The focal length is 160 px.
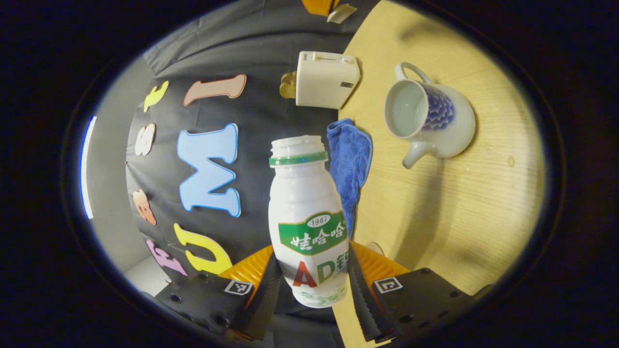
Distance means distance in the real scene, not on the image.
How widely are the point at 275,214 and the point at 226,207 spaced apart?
561mm

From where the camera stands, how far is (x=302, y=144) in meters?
0.086

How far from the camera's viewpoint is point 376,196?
12.34 inches

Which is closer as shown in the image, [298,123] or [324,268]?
[324,268]

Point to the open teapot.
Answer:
(427,121)

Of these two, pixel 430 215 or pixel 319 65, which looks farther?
pixel 319 65

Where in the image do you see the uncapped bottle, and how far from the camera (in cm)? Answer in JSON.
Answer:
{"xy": [306, 222], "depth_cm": 8.2}

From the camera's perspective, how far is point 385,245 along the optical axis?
0.250 m

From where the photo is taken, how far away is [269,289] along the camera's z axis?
0.065 meters

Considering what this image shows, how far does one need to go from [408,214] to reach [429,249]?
0.076m

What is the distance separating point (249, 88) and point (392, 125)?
61.6 centimetres

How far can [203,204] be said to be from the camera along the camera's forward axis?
1.726 ft

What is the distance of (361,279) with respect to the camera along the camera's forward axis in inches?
2.78

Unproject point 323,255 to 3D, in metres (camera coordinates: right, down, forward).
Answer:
(0.008, 0.057, 0.087)

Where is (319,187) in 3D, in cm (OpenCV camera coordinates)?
(0.4, 0.7, 8.9)

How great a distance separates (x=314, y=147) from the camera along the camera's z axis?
3.46 inches

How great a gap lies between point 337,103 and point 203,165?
0.572 meters

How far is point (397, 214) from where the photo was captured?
233 mm

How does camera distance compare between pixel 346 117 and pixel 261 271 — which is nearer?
pixel 261 271
